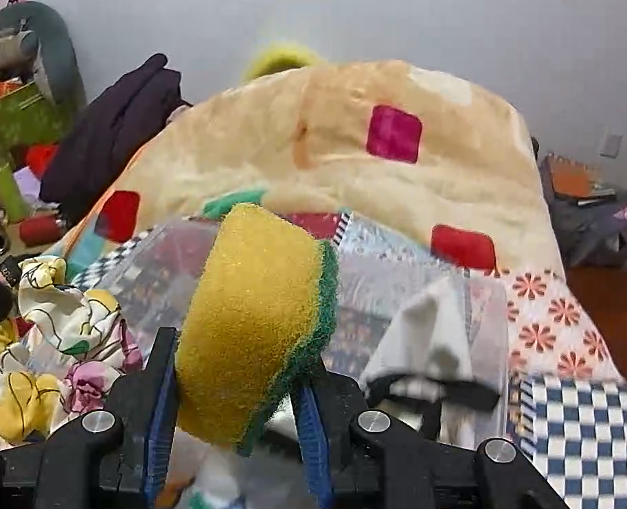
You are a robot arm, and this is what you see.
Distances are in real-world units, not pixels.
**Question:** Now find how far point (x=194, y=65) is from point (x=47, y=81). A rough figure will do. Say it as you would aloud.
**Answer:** Sixty-one centimetres.

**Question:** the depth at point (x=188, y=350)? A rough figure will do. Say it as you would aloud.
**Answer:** Nine centimetres.

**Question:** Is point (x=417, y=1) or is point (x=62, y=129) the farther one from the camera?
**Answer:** Point (x=62, y=129).

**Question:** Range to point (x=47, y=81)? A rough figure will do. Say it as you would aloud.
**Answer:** One hundred thirty-five centimetres.

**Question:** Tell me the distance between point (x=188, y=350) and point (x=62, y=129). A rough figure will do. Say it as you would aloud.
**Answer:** One hundred eighty-three centimetres.

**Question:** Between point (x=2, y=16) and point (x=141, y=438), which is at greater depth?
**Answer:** Point (x=2, y=16).

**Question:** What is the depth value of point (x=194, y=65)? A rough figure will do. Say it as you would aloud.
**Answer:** One hundred forty-six centimetres.

